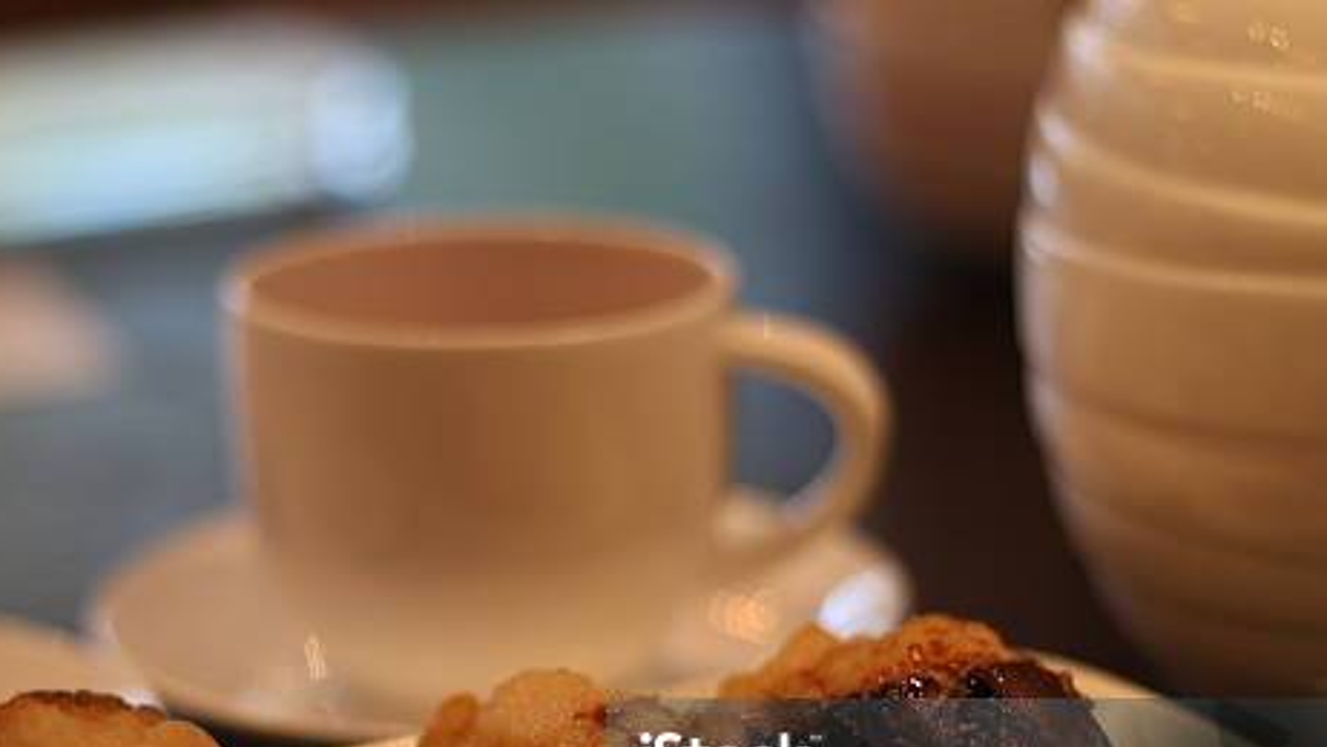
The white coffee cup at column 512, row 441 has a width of 0.071 m.
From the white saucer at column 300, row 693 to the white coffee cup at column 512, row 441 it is 0.064 m.
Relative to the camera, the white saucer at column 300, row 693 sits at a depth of 0.548 m.
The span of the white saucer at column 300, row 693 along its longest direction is 0.137 m.
